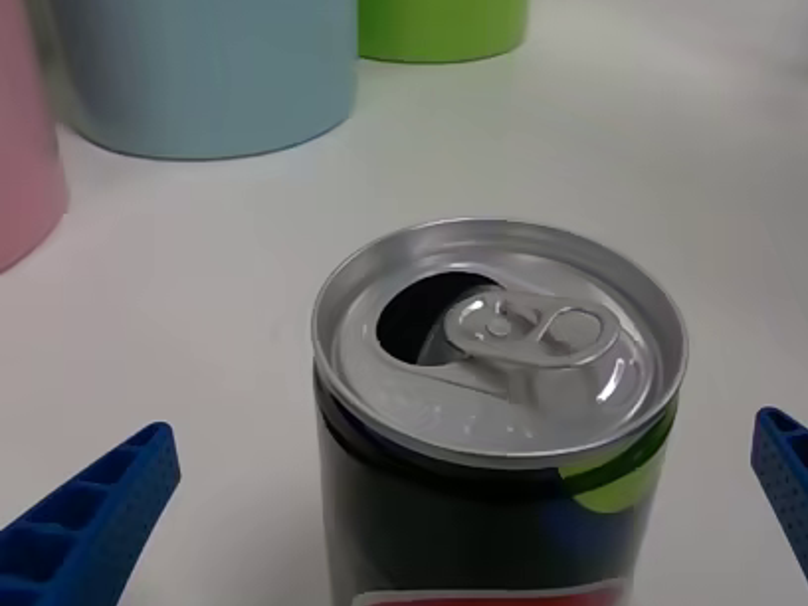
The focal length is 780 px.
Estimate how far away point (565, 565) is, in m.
0.100
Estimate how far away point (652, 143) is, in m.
0.401
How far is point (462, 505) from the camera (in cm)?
9.3
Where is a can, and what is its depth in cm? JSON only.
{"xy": [502, 511], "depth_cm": 9.3}
